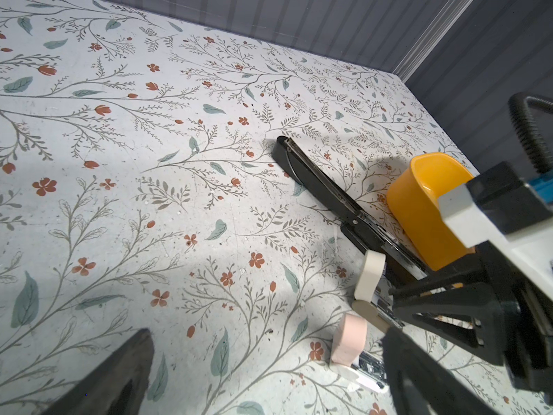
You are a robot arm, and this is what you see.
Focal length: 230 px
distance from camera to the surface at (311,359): 213 millimeters
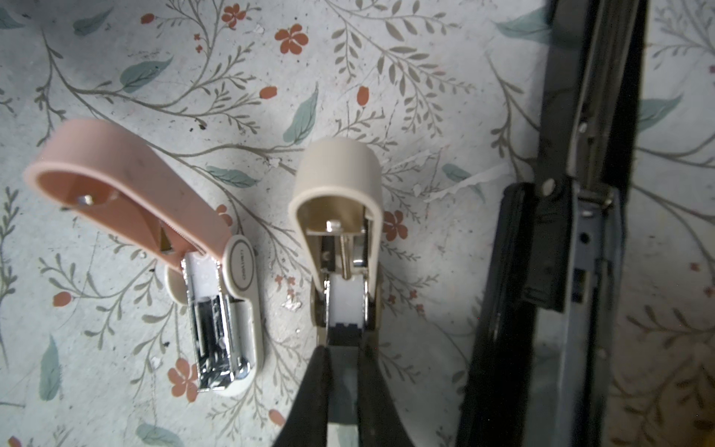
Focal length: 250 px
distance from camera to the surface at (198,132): 132 millimeters
